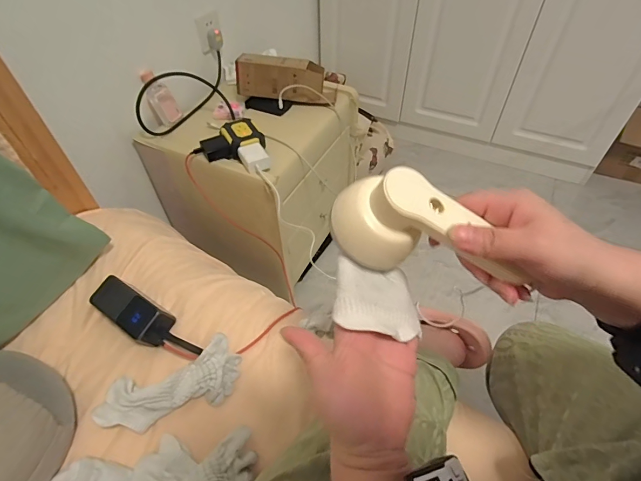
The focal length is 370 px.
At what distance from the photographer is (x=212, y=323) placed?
1.900 feet

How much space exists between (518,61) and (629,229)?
30.33 inches

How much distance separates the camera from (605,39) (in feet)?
4.214

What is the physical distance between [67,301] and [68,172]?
0.244 meters

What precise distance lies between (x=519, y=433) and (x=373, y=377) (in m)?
0.353

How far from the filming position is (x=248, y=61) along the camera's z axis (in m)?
0.954

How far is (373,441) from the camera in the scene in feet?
0.859

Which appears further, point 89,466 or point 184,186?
point 184,186

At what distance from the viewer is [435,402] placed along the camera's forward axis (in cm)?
46.5

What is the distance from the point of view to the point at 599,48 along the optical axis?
1.316m

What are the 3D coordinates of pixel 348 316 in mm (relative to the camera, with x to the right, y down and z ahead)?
(22, 60, 289)

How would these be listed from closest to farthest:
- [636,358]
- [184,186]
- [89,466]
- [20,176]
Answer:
1. [636,358]
2. [89,466]
3. [20,176]
4. [184,186]

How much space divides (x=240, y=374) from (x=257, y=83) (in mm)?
764

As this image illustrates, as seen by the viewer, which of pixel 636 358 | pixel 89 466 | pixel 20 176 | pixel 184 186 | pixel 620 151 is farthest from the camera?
pixel 620 151

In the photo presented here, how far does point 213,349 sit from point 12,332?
0.297 meters

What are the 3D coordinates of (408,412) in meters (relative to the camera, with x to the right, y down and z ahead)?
(0.069, 0.135, 0.288)

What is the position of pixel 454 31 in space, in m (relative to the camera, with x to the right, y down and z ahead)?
(0.518, -0.814, 1.429)

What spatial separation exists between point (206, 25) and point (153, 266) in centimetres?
73.8

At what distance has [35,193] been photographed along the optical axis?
53.4cm

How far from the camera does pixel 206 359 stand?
512mm

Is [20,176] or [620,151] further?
[620,151]

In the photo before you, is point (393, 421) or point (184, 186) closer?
point (393, 421)

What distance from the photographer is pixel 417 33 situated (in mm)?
1462
